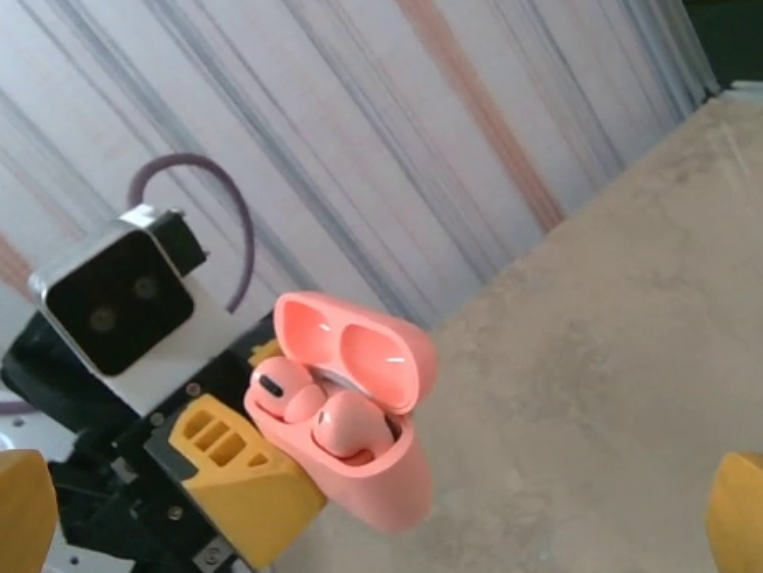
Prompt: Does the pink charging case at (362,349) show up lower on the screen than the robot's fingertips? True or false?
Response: False

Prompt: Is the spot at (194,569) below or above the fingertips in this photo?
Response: Below

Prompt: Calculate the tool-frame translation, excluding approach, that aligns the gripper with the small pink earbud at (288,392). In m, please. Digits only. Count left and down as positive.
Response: 0.024, 0.040

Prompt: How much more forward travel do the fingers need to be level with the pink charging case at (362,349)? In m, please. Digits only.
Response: 0.068

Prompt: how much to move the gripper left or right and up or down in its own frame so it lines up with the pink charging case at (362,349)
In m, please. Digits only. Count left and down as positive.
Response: 0.005, 0.025

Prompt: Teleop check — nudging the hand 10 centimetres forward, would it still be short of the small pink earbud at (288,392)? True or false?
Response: False

